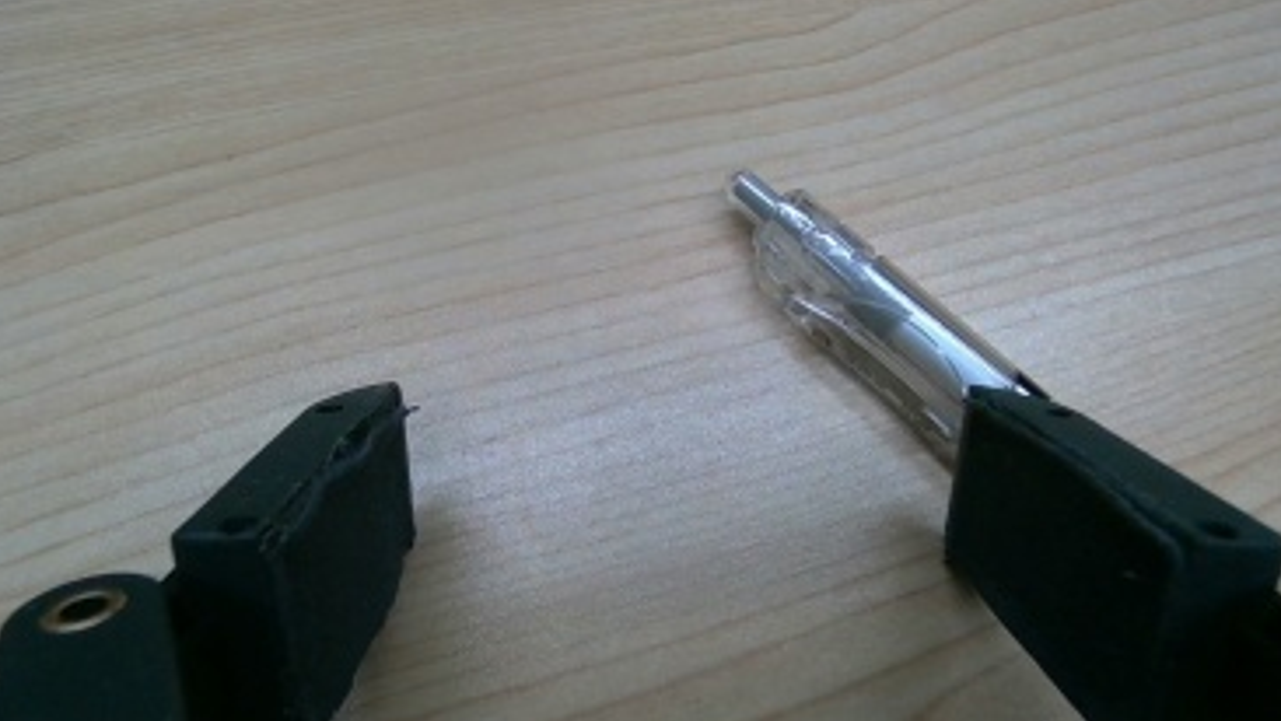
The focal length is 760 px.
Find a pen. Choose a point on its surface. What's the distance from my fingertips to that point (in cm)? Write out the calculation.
Where the fingertips would meet: pixel (674, 432), depth ≈ 11.2 cm
Pen: pixel (845, 292), depth ≈ 11.4 cm
Forward = object depth − fingertip depth = 11.4 − 11.2 = 0.2 cm
Right of the fingertips ≈ 2.6 cm
Down from the fingertips ≈ -2.1 cm
Straight-line distance = √(forward² + right² + down²) = √(0.2² + 2.6² + (-2.1)²) = 3.3 cm
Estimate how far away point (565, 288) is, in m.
0.125
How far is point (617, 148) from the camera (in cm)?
14.0
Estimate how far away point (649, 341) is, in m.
0.120
